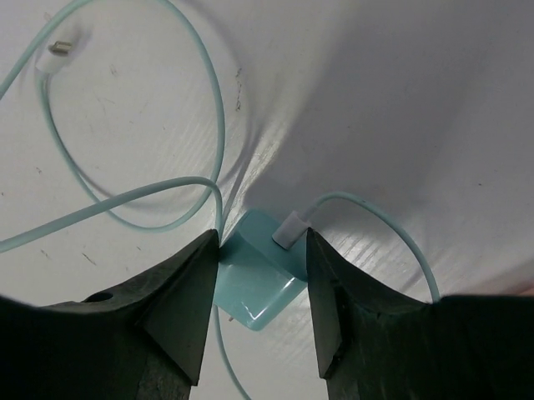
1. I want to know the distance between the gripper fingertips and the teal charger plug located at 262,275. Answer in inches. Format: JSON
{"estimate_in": 0.7}
